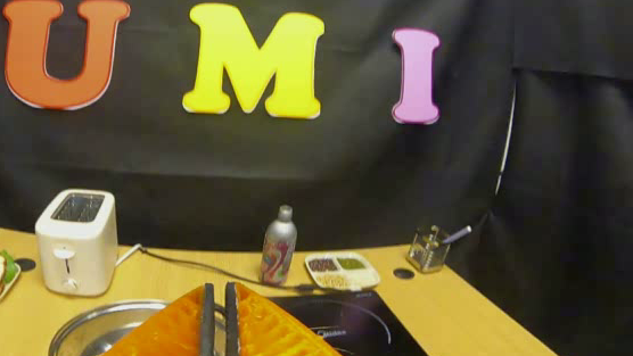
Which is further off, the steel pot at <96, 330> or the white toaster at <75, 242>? the white toaster
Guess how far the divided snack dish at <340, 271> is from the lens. ~74.3 centimetres
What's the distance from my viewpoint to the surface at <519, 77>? ~101.1 centimetres
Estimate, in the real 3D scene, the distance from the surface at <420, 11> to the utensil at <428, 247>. ~69.8 centimetres
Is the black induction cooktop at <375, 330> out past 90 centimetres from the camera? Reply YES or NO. NO
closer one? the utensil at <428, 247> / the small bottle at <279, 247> the small bottle
